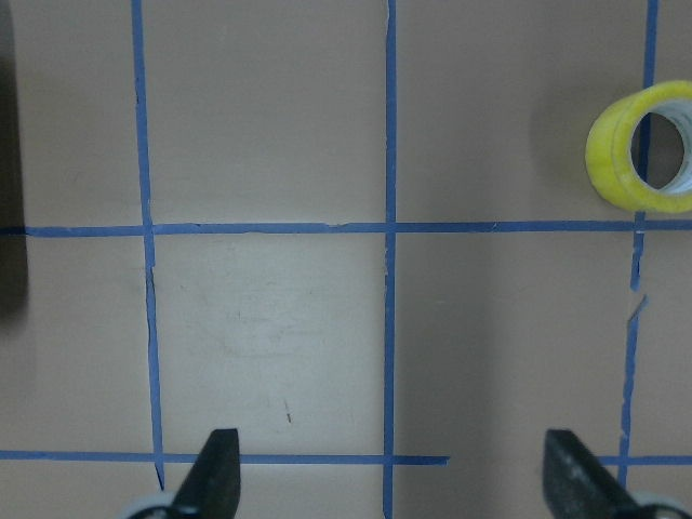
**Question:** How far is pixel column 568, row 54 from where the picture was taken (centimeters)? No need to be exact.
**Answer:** It's roughly 47 cm from the lens.

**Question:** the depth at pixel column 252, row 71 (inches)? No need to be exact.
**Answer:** About 19 in from the camera.

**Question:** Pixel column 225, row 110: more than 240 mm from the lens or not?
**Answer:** yes

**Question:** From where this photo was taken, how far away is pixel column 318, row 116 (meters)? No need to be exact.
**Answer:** Around 0.48 m.

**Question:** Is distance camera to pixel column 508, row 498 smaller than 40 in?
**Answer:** yes

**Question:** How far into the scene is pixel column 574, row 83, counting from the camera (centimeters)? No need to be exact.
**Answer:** That's 47 cm.

